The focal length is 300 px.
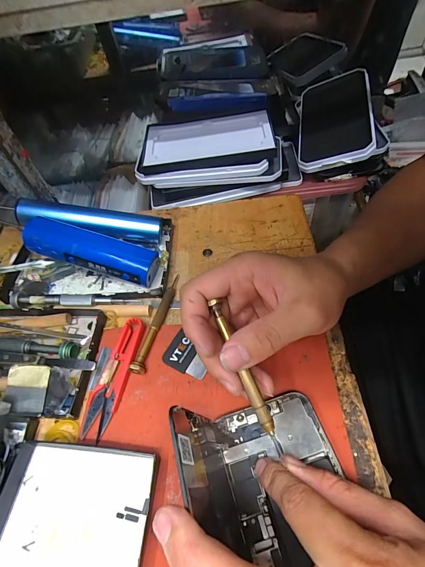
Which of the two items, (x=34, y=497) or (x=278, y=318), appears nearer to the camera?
(x=278, y=318)

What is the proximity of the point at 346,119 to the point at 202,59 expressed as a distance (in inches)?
9.54

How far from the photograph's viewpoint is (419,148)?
1.728 ft

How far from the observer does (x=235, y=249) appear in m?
0.339

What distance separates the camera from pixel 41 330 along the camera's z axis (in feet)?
0.952

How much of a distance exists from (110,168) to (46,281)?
0.330m

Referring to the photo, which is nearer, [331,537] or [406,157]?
[331,537]

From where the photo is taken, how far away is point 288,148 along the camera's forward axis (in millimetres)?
469

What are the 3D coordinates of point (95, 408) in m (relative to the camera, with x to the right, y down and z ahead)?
(-0.096, 0.102, 0.248)

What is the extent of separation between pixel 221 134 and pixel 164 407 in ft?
1.133

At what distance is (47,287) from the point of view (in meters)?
0.332

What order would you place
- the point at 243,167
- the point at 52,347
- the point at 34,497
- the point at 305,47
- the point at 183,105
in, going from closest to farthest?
the point at 34,497 → the point at 52,347 → the point at 243,167 → the point at 183,105 → the point at 305,47

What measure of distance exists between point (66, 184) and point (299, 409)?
59.2 centimetres

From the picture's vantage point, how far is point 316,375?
24.7cm

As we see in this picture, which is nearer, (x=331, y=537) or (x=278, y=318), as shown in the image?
(x=331, y=537)

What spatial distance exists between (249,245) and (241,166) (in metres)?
0.109

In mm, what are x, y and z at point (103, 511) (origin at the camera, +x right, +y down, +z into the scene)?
(-74, 155, 207)

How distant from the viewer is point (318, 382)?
244 mm

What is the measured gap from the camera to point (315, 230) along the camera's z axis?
0.495m

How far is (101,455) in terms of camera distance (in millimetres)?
225

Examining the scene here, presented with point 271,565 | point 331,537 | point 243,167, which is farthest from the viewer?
point 243,167

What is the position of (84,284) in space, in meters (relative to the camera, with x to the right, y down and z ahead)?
(-0.140, 0.001, 0.332)

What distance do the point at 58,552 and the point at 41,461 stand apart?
0.058 m
